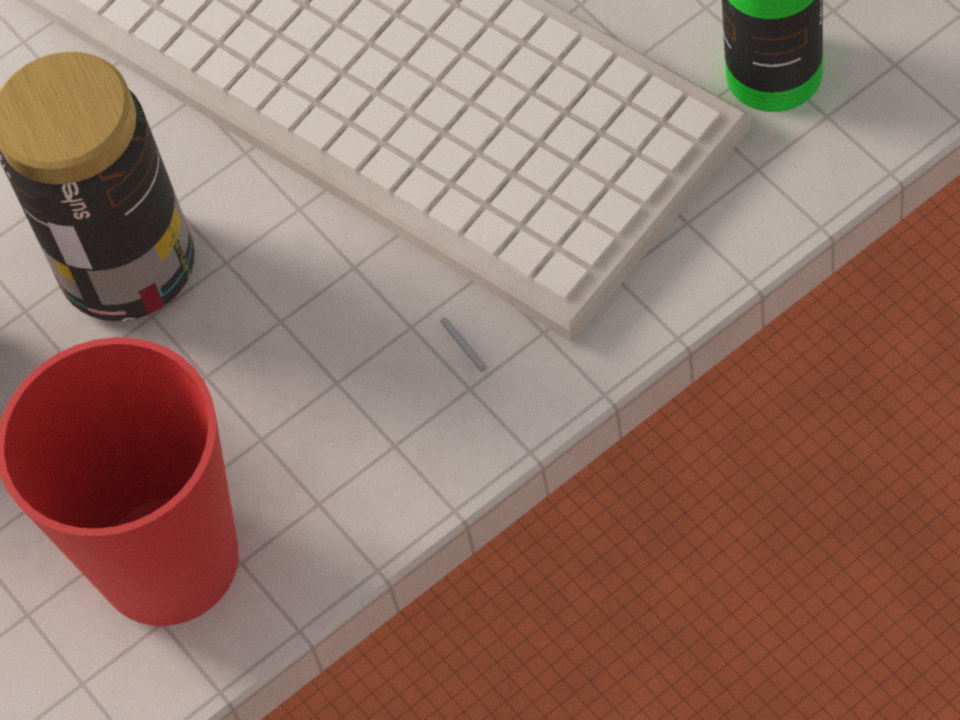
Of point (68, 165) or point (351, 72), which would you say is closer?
point (68, 165)

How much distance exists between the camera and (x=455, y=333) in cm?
114.9

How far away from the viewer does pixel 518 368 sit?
1141mm

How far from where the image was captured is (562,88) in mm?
1186

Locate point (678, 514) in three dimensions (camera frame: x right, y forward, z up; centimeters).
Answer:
(14.7, 201.8, -11.4)

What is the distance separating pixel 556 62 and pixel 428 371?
155 mm

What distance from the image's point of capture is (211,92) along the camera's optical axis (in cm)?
120.9

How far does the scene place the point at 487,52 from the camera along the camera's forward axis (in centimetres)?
120.0

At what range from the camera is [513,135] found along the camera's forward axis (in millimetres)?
1177

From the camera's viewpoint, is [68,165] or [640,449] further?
[640,449]

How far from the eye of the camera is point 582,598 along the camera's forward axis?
1.99 m

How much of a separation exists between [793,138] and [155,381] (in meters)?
0.31

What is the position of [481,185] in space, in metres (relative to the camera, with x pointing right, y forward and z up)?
(0.001, 1.167, 0.075)

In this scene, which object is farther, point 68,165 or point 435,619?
point 435,619

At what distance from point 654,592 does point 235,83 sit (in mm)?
865

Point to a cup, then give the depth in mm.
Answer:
(120, 467), 1100 mm

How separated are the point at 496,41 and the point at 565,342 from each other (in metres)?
0.15

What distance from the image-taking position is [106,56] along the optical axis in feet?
4.08
